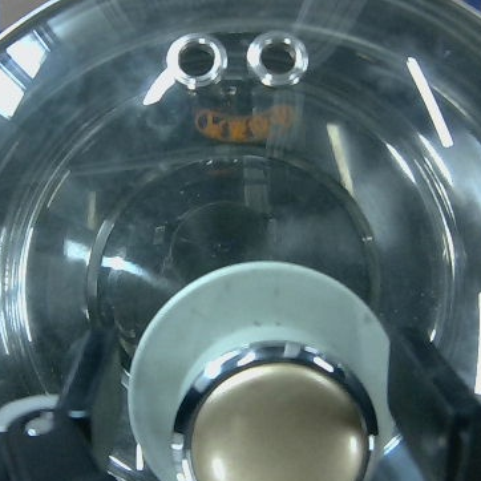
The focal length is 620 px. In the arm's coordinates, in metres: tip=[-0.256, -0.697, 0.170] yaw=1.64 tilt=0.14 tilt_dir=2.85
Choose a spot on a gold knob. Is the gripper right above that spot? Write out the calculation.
Gold knob: at (277, 429)
Where the gripper would land: (254, 361)
Gap right in the image: about 0.002 m
Gap up in the image: about -0.005 m
Image right, in the arm's axes = (cos(yaw), sin(yaw)) = (cos(1.64), sin(1.64)) = (-0.069, 0.998)
Image up, in the arm's axes = (-sin(yaw), cos(yaw)) = (-0.998, -0.069)
Move = gap right * image right + gap up * image up = 0.002 * (-0.069, 0.998) + (-0.005) * (-0.998, -0.069) = (0.005, 0.002) m
Goal = tip + move = (-0.256, -0.697) + (0.005, 0.002) = (-0.251, -0.695) m
Length of the move = sqrt(0.005^2 + 0.002^2) = 0.005 m
Lined up (within 0.02 m)? 0.005 < 0.02, so yes
